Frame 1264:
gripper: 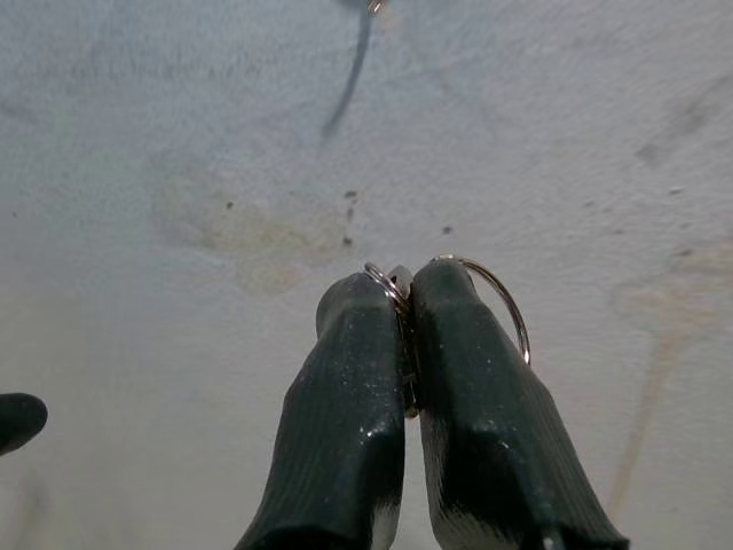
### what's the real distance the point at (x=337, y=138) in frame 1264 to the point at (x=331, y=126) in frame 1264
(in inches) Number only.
0.2

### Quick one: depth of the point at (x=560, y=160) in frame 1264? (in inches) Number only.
7.6

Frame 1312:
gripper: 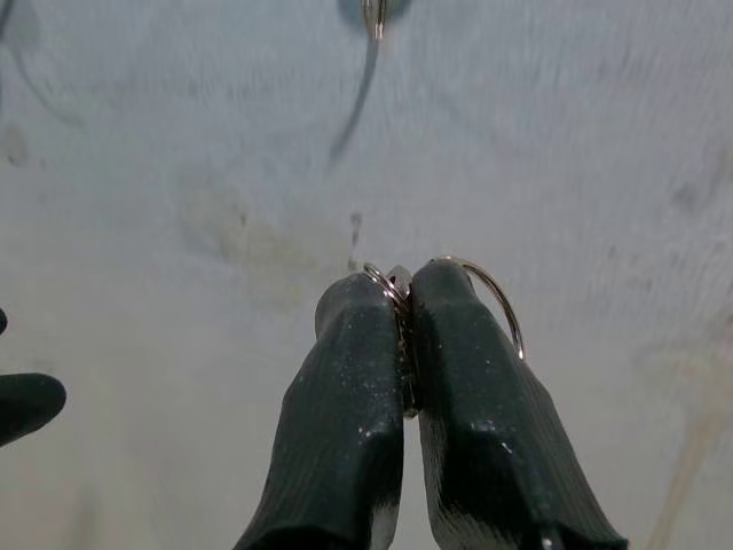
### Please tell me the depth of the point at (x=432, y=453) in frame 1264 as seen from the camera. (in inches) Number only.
2.7

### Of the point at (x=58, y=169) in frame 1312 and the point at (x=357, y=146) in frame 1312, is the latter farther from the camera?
Nope.

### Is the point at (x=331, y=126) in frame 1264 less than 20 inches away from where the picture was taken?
Yep.

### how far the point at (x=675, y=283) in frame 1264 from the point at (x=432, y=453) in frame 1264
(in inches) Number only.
7.4

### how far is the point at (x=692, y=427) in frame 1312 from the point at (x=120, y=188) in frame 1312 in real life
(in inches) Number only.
12.4

